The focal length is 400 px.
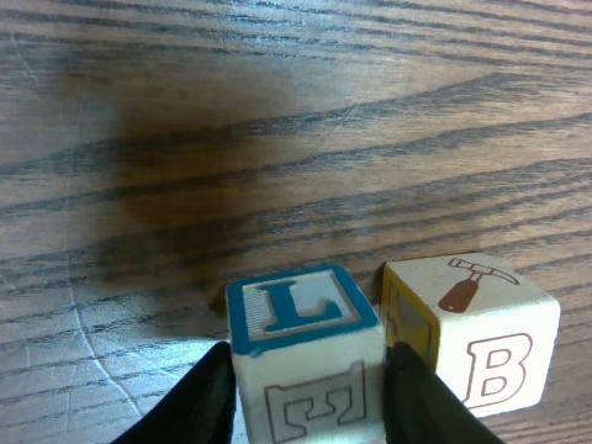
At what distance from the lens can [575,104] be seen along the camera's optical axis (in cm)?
10.4

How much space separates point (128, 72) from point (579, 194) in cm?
12.3

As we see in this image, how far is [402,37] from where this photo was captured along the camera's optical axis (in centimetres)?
8.9

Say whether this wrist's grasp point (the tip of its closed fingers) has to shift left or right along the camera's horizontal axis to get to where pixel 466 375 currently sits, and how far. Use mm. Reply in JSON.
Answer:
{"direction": "right", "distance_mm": 36}

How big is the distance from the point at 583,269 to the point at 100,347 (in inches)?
5.64

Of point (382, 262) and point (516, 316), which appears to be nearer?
point (516, 316)

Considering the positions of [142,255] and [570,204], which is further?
[570,204]

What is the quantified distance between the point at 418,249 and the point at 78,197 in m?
0.08

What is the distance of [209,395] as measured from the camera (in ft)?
0.22

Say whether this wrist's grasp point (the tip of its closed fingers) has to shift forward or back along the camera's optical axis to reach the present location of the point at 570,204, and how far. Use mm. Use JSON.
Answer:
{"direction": "forward", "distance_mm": 20}

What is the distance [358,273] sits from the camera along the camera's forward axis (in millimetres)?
108

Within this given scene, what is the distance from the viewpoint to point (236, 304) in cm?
8.6

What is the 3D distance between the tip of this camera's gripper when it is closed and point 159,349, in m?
0.04

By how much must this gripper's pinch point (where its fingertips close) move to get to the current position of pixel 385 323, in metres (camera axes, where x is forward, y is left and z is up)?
(0.014, -0.023, 0.006)

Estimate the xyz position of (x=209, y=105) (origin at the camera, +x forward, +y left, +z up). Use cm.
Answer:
(8.6, 1.8, 2.5)

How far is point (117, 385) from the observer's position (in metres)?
0.10

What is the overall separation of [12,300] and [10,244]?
1.4 cm

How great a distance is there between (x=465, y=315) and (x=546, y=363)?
0.03m

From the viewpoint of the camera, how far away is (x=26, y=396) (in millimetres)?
100

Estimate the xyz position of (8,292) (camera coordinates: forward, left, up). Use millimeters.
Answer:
(90, 64, -16)

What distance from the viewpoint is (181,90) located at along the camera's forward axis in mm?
84

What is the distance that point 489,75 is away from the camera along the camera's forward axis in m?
0.10

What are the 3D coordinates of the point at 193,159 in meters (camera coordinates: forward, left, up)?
(0.089, 0.023, 0.014)

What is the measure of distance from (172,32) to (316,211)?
1.96 inches

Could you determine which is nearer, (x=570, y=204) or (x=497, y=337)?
(x=497, y=337)
